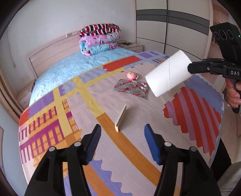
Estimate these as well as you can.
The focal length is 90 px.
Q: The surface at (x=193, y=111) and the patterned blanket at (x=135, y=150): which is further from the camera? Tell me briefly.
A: It would be the surface at (x=193, y=111).
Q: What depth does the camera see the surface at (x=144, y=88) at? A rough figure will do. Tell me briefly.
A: That's 256 mm.
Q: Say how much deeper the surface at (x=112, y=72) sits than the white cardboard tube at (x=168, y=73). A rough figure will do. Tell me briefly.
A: Close to 172 mm.
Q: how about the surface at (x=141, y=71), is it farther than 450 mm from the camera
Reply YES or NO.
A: NO
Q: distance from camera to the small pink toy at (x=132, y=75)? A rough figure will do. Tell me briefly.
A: Somewhere near 270 mm.
